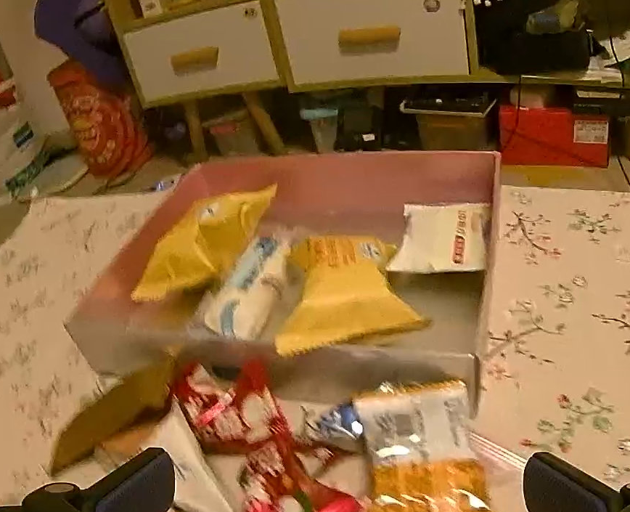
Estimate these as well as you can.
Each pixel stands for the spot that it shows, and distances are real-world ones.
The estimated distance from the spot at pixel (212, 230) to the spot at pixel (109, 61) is 43.3 in.
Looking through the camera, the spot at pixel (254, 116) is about 47.7 in away.
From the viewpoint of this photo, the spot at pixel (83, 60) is 48.4 in away.
